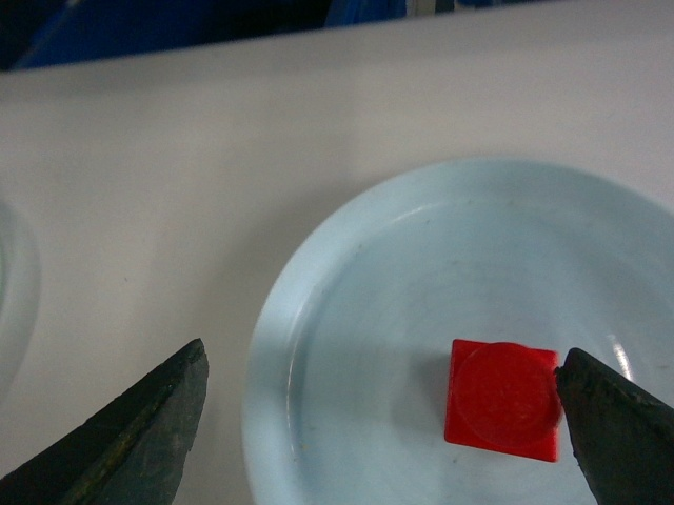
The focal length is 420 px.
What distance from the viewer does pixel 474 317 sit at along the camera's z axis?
167 millimetres

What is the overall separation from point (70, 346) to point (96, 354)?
0.67 inches

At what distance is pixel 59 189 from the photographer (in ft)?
0.821

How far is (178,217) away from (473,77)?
0.168 meters

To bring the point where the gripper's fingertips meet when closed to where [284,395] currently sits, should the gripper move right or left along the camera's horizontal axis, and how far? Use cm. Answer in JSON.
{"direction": "left", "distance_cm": 3.3}

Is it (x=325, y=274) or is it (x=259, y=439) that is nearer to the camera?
(x=259, y=439)

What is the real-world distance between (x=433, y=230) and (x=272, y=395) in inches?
3.74

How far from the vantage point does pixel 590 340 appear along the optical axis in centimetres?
15.5

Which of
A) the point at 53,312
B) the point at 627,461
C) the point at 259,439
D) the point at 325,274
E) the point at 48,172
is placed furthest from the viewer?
the point at 48,172

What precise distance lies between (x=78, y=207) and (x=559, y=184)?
9.89 inches

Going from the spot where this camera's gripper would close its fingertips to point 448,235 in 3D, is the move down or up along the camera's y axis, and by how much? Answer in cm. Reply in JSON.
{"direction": "up", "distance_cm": 3.4}

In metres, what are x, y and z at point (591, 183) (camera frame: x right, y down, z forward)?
(0.098, -0.031, 0.167)

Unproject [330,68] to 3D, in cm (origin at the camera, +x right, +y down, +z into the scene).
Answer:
(-0.8, -10.9, 23.6)

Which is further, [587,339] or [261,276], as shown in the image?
[261,276]

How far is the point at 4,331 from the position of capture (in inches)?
8.65

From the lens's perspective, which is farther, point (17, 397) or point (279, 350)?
point (17, 397)

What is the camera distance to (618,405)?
0.081 m

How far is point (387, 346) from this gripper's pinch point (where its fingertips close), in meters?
0.071

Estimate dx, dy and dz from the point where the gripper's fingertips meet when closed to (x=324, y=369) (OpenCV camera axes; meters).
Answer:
(-0.017, 0.021, 0.070)

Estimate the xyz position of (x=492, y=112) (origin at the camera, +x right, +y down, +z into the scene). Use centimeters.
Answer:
(7.0, -7.1, 20.0)

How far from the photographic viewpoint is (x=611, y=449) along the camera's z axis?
0.266 ft

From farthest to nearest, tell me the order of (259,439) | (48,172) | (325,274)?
1. (48,172)
2. (325,274)
3. (259,439)

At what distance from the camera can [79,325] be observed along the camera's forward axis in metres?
0.211

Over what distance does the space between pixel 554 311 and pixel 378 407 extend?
77mm

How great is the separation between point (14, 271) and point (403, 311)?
0.715 feet

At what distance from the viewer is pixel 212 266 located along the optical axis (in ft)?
0.669

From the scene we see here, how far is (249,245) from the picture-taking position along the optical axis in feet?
0.665
